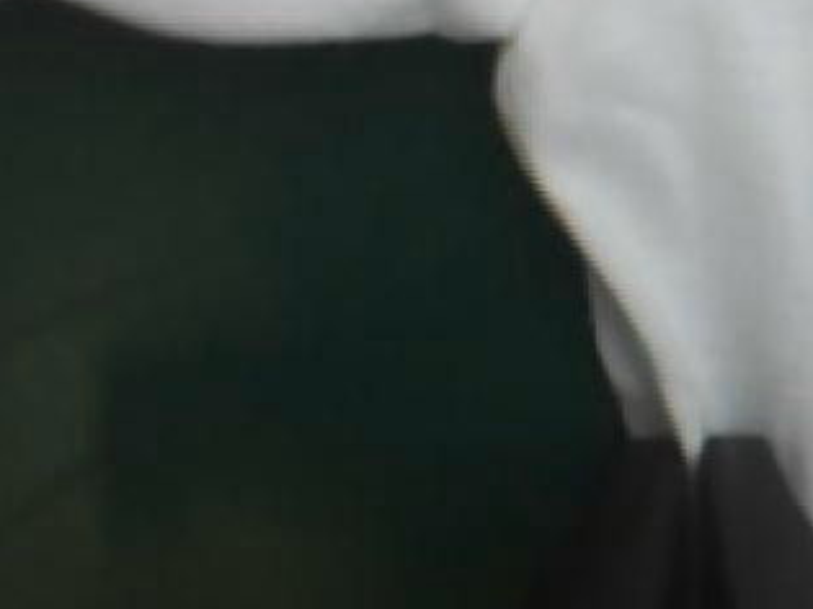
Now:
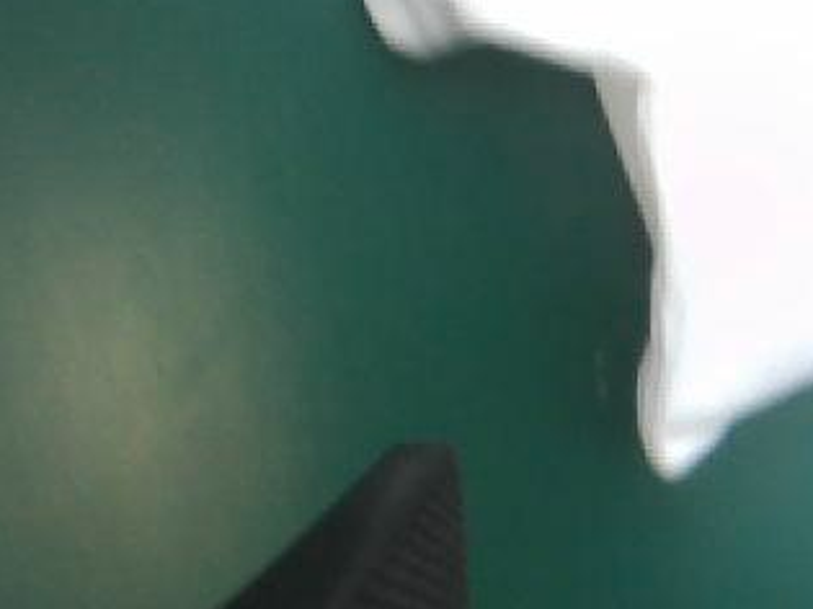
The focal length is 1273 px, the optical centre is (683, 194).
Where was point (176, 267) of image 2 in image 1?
out of view
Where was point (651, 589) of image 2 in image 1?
out of view
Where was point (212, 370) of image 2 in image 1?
out of view
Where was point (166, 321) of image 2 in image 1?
out of view
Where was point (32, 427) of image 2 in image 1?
out of view
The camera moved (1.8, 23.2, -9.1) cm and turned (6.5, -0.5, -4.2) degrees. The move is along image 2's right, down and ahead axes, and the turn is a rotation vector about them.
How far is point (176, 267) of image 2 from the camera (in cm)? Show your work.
Match in image 1: out of view, so can't triangulate
Estimated depth ≈ 21.9 cm
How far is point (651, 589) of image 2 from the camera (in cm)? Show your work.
Match in image 1: out of view, so can't triangulate
Estimated depth ≈ 23.0 cm
